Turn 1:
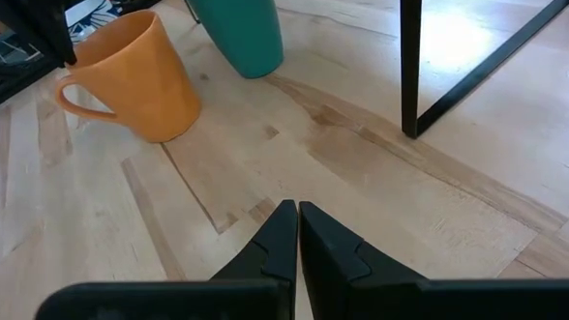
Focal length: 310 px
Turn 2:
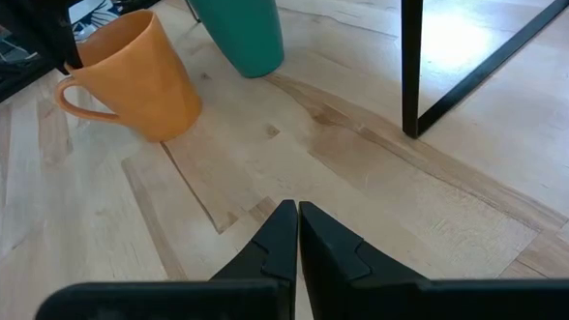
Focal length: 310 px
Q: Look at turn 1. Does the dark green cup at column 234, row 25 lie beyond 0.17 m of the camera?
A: Yes
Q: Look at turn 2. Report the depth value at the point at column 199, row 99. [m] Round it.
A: 0.33
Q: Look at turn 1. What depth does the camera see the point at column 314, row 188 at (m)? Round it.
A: 0.22
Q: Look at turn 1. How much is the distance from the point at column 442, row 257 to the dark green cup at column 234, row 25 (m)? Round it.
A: 0.24
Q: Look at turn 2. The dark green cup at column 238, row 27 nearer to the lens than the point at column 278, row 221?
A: No
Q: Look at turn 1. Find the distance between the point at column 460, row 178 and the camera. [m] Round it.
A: 0.19
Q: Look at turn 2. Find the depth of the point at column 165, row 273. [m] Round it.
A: 0.22
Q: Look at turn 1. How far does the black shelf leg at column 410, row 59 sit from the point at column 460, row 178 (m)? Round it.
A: 0.08
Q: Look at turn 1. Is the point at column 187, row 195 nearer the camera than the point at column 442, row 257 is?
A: No
